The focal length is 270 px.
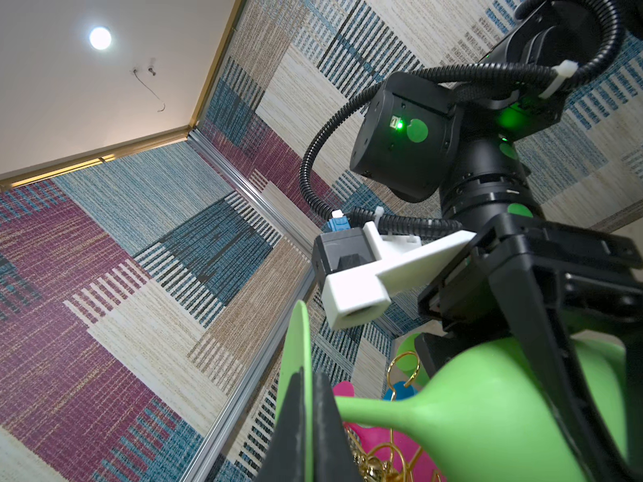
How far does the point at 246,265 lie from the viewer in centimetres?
74.9

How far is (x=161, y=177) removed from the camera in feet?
2.33

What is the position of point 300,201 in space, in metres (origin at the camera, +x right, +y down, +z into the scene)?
(-0.071, -0.122, 0.869)

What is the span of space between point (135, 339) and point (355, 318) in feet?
1.70

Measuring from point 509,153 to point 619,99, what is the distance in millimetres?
591

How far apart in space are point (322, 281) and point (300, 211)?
2.451 feet

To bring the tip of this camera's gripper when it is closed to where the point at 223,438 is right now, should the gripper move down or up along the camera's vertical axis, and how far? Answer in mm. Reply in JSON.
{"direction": "down", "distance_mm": 271}

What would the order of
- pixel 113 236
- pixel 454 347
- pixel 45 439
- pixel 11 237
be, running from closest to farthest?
pixel 454 347
pixel 45 439
pixel 11 237
pixel 113 236

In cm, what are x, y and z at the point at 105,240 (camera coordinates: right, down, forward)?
(-44.6, -0.1, 53.7)

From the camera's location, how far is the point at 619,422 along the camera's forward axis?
0.333 feet

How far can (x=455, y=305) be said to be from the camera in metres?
0.16

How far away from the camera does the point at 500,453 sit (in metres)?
0.10

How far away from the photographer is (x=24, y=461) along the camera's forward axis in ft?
1.14

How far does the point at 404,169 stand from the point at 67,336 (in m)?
0.57

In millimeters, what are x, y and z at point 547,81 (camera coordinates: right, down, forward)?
(143, -95, 176)

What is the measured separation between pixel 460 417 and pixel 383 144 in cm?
14.8

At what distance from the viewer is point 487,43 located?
0.55 m

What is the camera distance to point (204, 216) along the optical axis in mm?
739

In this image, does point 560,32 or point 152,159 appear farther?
point 152,159

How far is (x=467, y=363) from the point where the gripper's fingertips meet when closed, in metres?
0.07

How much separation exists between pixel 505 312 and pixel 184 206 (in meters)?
0.75

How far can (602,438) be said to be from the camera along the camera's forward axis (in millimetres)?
96

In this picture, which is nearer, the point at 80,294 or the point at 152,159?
the point at 80,294

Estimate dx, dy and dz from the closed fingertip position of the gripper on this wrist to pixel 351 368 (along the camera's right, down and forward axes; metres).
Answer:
(0.089, 0.300, 0.710)

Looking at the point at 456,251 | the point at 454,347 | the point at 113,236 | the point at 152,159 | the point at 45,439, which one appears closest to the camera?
the point at 456,251

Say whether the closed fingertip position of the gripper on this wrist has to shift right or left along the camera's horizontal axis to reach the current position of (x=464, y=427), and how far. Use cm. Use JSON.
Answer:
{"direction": "right", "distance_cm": 5.9}

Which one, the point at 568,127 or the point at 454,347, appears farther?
the point at 568,127
